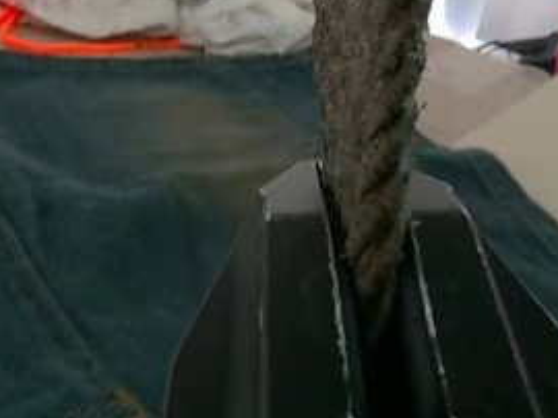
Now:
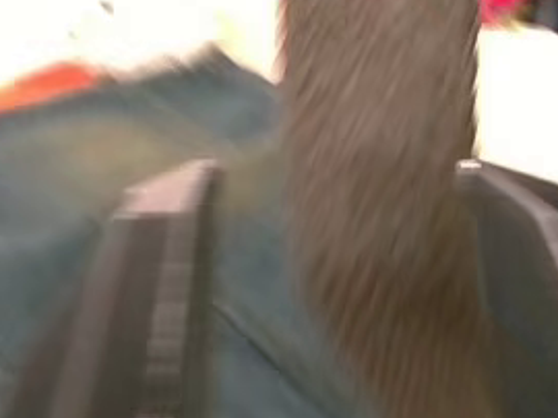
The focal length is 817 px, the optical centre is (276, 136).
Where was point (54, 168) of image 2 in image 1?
[140, 127]
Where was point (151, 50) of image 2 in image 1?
[252, 33]
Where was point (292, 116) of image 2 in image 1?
moved
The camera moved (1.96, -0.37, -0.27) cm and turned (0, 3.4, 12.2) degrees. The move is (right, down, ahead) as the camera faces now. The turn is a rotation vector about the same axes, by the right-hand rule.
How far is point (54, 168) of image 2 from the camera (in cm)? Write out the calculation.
In image 1: (140, 127)
Lens distortion: small
Without the rotation = (140, 127) rotated by (0, -3.4, -12.2) degrees = (91, 161)
Parallax in x = 91 − 54 = 37 px
Pixels from centre = 91 − 276 = -185 px
Depth = (focal length × move right − pixels from centre × move ahead) ÷ parallax = (817 × 1.96 − (-185) × (-0.27)) ÷ 37 = (1601.32 − 49.95) ÷ 37 = 1551.37 ÷ 37 = 41.9 cm
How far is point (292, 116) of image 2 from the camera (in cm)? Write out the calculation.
In image 1: it moved, so can't triangulate
Estimated depth ≈ 12.8 cm
